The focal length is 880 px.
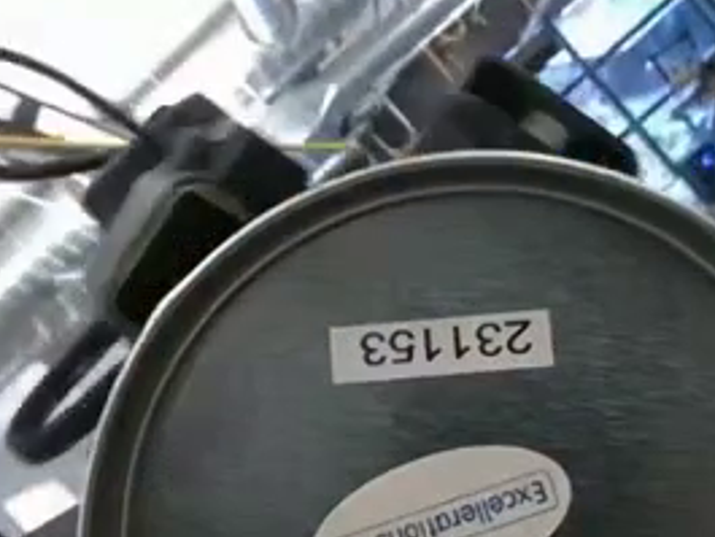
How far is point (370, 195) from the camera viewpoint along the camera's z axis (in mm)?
80

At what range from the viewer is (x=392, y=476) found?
7.4cm

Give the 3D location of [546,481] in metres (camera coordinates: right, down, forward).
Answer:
(0.016, 0.018, 0.073)

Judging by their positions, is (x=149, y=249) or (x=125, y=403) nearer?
(x=125, y=403)

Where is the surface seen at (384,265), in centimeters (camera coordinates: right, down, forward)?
(0.2, 0.0, 7.9)

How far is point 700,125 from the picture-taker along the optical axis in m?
5.54

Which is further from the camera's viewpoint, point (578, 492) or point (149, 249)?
point (149, 249)

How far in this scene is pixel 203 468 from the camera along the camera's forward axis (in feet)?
0.25

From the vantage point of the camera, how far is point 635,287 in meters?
0.08

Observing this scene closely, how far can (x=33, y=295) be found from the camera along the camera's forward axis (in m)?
5.26

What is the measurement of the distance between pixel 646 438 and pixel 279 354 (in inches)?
1.28

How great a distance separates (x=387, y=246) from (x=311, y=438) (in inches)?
0.72

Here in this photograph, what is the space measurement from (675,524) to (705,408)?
1.0 cm

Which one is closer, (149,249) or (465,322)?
(465,322)

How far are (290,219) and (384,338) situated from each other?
1.4 centimetres

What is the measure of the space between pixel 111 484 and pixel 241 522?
0.01m

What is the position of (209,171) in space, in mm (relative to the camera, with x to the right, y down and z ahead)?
(-40, -26, 244)

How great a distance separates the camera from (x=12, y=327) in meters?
5.38

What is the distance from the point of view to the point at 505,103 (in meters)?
0.23

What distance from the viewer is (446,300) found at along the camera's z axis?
0.254 feet

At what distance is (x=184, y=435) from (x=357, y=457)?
0.01 metres
